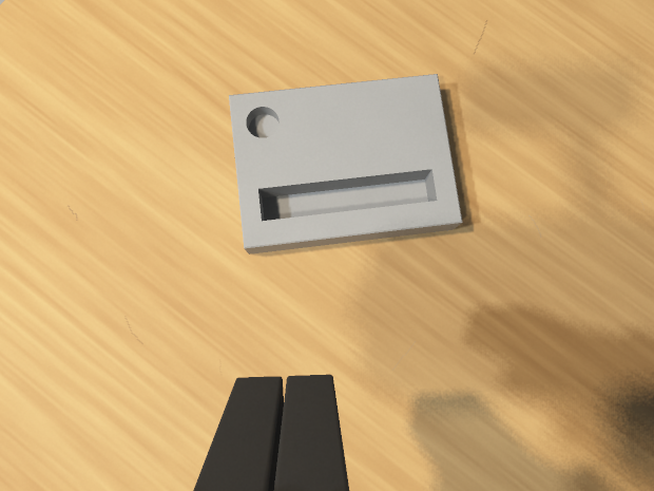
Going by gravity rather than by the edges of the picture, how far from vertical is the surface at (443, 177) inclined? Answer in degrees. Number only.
90

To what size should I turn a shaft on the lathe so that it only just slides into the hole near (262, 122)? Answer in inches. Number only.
0.5

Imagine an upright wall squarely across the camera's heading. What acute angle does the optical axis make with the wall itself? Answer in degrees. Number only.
9

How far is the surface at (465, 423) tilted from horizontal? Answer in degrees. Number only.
0

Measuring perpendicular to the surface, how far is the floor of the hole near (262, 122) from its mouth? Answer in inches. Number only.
0.3

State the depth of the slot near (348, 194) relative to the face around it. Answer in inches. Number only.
0.6

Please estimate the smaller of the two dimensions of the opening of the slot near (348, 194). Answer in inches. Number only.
0.5

